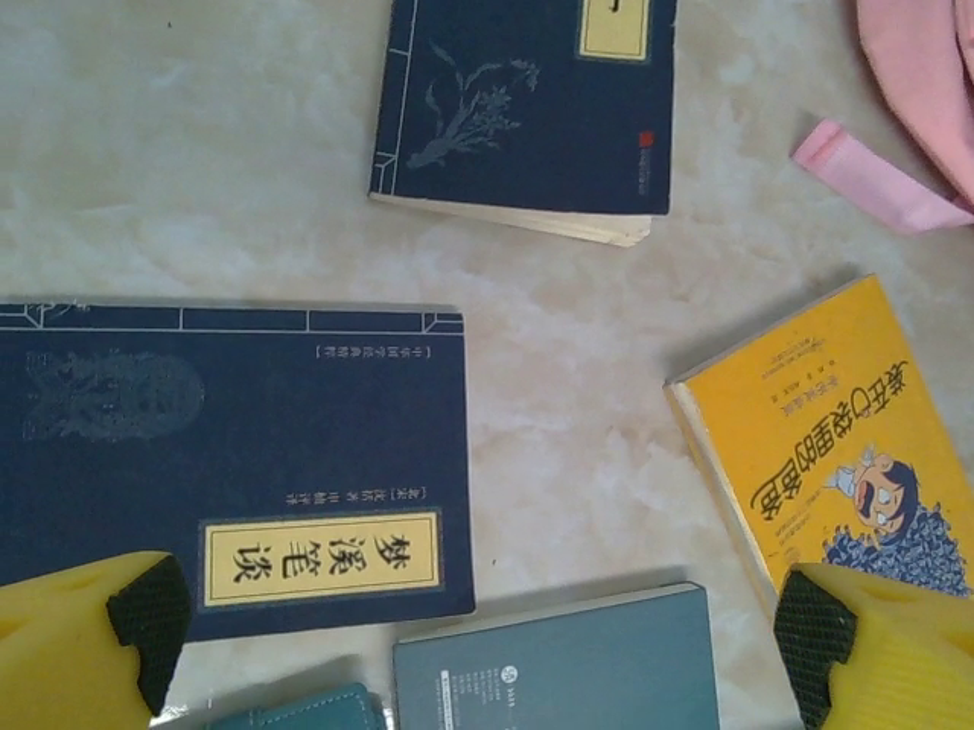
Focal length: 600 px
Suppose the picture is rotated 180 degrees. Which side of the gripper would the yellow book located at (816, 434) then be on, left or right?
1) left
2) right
1

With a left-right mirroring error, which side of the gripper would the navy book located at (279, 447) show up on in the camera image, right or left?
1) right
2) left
1

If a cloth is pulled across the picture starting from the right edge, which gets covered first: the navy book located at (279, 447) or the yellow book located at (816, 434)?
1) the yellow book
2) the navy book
1

